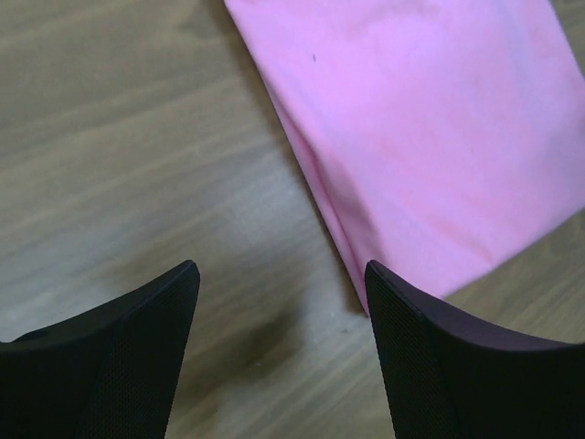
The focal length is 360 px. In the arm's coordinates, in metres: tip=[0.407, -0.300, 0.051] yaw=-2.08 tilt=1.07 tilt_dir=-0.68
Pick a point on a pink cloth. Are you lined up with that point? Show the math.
Pink cloth: pixel (431, 114)
Where the gripper would land if lowered vertically: (266, 271)
Error right in the image ≈ 0.094 m
Error up in the image ≈ 0.089 m
Image right, in the arm's axes = (cos(yaw), sin(yaw)) = (cos(-2.08), sin(-2.08)) = (-0.487, -0.873)
Image up, in the arm's axes = (-sin(yaw), cos(yaw)) = (0.873, -0.487)
Move = error right · image right + error up · image up = 0.094 · (-0.487, -0.873) + 0.089 · (0.873, -0.487) = (0.032, -0.125) m
Target = tip + move = (0.407, -0.300) + (0.032, -0.125) = (0.439, -0.425) m
Length of the move = √(0.032² + (-0.125)²) = 0.129 m
Lined up (within 0.02 m)? 0.129 ≥ 0.02, so no
